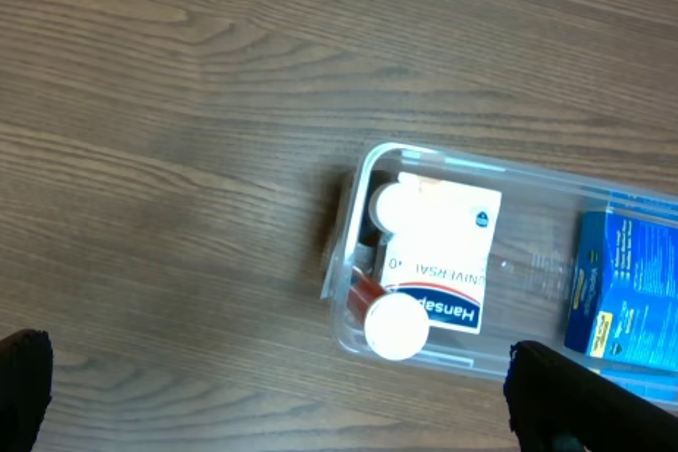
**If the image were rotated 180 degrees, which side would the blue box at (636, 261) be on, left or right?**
Left

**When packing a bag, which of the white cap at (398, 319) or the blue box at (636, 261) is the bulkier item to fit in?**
The blue box

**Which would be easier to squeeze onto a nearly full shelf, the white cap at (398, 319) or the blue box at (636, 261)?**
The white cap

